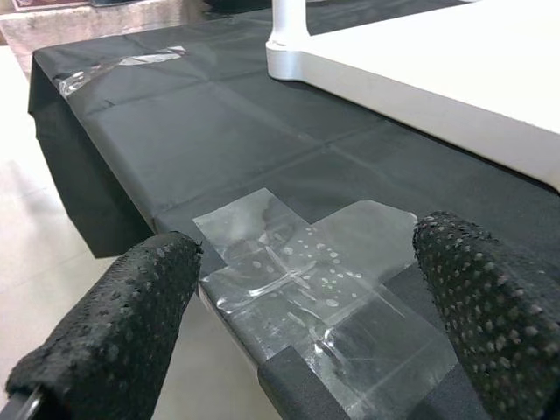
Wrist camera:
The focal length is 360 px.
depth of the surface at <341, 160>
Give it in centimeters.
23.5 centimeters
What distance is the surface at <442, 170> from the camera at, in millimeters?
223 millimeters
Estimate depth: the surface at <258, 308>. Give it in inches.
5.7 inches
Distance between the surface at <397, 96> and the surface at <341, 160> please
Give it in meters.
0.096 meters
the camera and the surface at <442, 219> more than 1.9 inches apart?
Yes
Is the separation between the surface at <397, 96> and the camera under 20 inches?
Yes
